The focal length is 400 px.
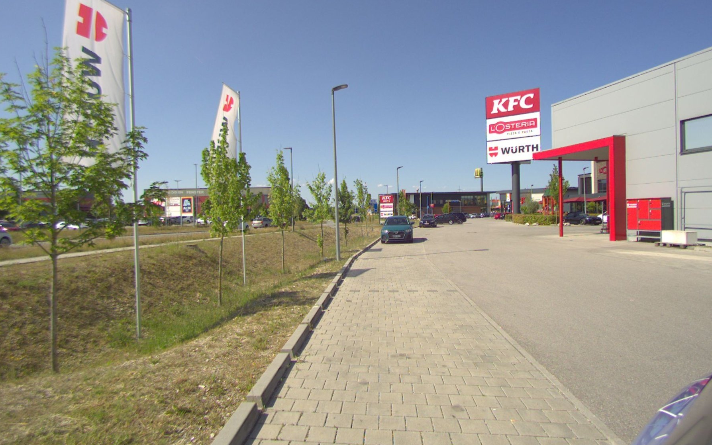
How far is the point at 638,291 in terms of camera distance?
710 centimetres

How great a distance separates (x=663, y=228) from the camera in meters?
14.9

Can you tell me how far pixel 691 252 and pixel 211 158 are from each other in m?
15.3

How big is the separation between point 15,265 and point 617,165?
70.3ft

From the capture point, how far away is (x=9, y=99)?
588 cm

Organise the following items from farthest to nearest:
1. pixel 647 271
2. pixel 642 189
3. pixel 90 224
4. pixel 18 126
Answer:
pixel 642 189, pixel 647 271, pixel 90 224, pixel 18 126

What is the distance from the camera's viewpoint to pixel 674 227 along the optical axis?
1499 centimetres

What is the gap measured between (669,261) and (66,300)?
1536 centimetres

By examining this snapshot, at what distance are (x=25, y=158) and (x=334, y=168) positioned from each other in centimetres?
894

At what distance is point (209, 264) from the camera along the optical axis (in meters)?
16.8

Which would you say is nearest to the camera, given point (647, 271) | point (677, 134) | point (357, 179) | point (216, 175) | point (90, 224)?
point (90, 224)

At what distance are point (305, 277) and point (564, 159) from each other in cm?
1654

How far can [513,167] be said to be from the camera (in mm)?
63217

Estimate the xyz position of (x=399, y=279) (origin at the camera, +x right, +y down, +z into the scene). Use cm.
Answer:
(102, 130, 939)

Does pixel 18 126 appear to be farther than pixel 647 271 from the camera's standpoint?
No

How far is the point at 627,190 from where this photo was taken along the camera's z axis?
55.2 ft

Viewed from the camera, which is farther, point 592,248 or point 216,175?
point 592,248

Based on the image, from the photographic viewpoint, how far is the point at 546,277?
883 centimetres

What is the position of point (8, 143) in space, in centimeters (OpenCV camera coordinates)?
(-550, -120, 621)

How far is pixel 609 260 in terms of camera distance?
11.0m

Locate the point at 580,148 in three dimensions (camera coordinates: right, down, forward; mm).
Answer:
(10434, -3333, 18375)

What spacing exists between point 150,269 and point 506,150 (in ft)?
193

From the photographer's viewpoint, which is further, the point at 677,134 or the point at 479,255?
the point at 677,134
